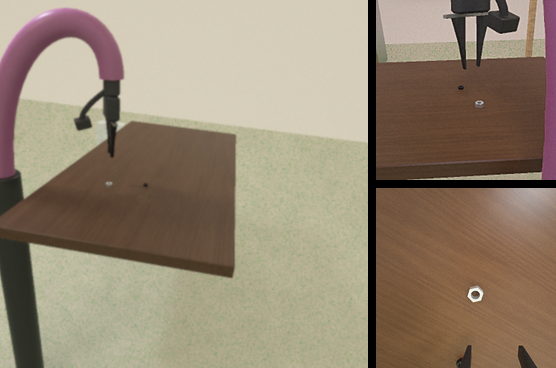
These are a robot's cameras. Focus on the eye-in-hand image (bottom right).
**Question:** In this image, which is closer: the spot at (x=446, y=315) or the spot at (x=408, y=216)?
**Answer:** The spot at (x=408, y=216).

**Question:** Estimate the distance between the camera and the spot at (x=423, y=329).
**Answer:** Roughly 19.4 cm.

**Question:** The nut located at (x=473, y=297) from the spot at (x=423, y=329), distance?
**Answer:** Roughly 7.9 cm.

**Question:** Work out how far the nut located at (x=473, y=297) is from the camera's viewpoint.
**Answer:** Roughly 17.2 cm.

**Question:** Depth of the spot at (x=457, y=296) from the viewer?
**Answer:** Roughly 17.9 cm.

**Question:** Please tell me the depth of the spot at (x=539, y=326) as seen from the camera.
**Answer:** Roughly 18.1 cm.

**Question:** From the camera, how far is the spot at (x=516, y=349)?
**Answer:** Roughly 19.2 cm.

**Question:** what is distance of the spot at (x=442, y=342) to the camera
**Answer:** Roughly 19.7 cm.

